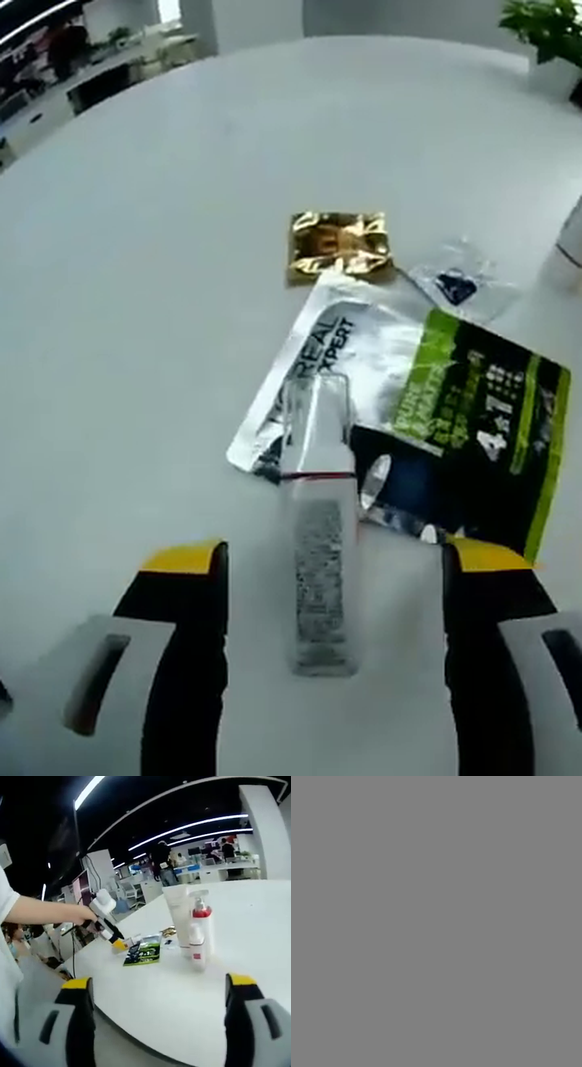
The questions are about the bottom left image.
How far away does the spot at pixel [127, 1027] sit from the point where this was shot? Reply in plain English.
The depth of the spot at pixel [127, 1027] is 180 millimetres.
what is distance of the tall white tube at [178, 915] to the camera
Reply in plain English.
From the look of it, the tall white tube at [178, 915] is 276 millimetres from the camera.
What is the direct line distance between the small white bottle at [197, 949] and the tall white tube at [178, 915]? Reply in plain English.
Going straight from the small white bottle at [197, 949] to the tall white tube at [178, 915] covers 87 millimetres.
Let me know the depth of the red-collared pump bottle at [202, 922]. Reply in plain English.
The distance from the camera to the red-collared pump bottle at [202, 922] is 235 millimetres.
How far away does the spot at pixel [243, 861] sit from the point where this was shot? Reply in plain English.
In camera coordinates, the spot at pixel [243, 861] has a depth of 2394 millimetres.
